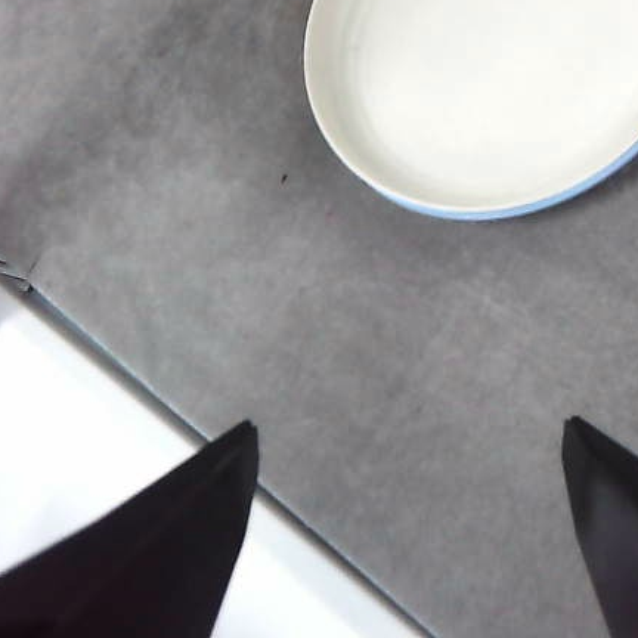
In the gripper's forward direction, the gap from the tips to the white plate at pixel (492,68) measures 26.9cm.
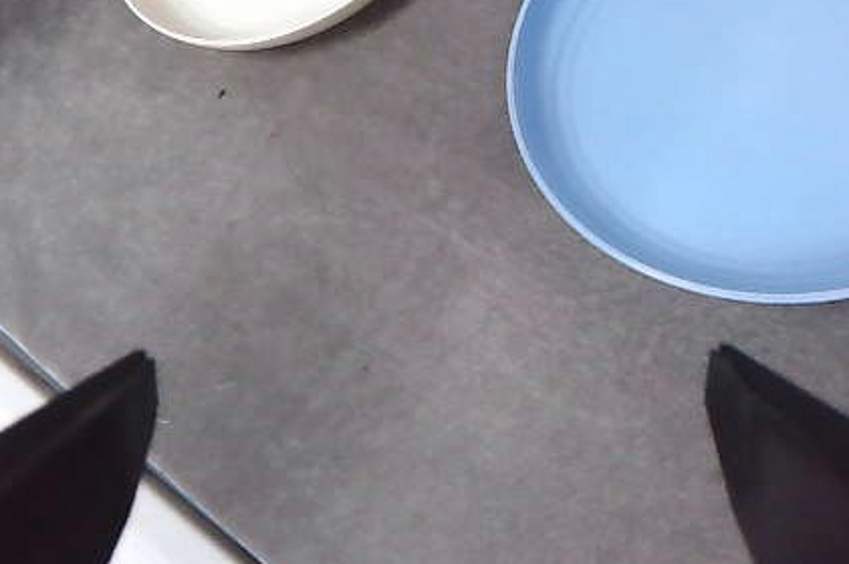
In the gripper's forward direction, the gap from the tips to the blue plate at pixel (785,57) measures 24.2cm.
